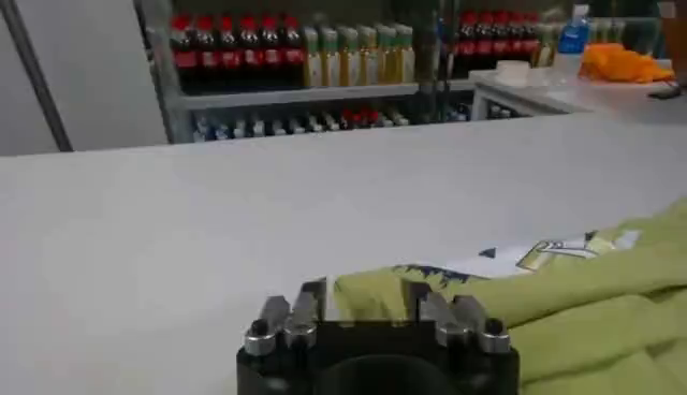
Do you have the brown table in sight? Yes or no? no
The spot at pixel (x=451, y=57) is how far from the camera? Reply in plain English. Roughly 128.1 centimeters from the viewpoint.
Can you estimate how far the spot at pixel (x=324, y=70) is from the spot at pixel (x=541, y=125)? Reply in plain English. Approximately 84.0 centimeters.
